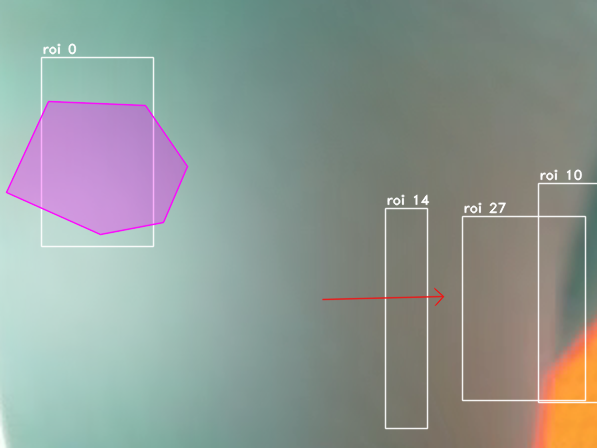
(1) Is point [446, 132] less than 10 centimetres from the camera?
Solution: yep
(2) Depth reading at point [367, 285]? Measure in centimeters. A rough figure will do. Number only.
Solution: 6
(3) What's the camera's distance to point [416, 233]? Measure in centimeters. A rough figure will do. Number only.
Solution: 6
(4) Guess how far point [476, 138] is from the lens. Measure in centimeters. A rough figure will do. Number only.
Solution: 7
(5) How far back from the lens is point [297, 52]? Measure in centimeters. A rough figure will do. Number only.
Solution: 6
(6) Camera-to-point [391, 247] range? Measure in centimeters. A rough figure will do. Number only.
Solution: 6
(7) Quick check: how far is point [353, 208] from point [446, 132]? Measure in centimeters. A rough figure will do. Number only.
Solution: 1
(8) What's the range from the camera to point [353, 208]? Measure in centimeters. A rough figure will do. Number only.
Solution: 6
